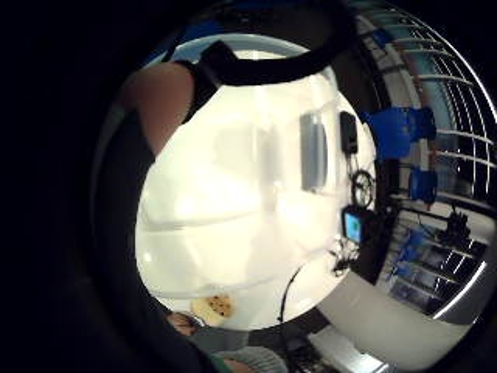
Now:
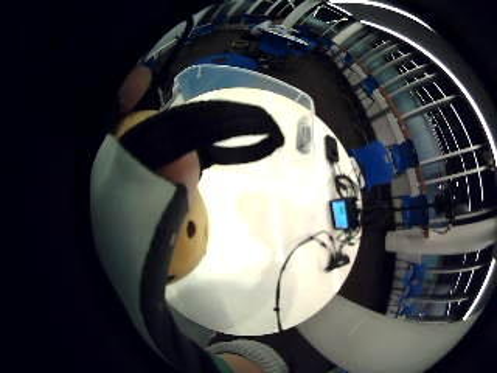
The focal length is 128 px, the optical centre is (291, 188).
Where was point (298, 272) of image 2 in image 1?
[306, 280]
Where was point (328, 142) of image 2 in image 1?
[344, 123]
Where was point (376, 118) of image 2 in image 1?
[388, 72]
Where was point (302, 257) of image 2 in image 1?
[310, 266]
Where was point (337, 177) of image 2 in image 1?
[354, 177]
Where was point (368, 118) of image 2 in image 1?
[379, 70]
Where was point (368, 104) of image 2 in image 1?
[380, 55]
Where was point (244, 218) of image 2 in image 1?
[248, 264]
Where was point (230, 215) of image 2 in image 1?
[232, 266]
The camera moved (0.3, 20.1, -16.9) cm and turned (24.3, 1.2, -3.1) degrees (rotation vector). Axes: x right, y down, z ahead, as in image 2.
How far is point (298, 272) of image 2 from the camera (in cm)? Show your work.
Same point in image 1: (306, 280)
Lens distortion: too large to triangulate
Depth: about 39.6 cm
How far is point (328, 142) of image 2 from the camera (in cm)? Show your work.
Same point in image 1: (344, 123)
Lens distortion: too large to triangulate
Depth: about 62.9 cm
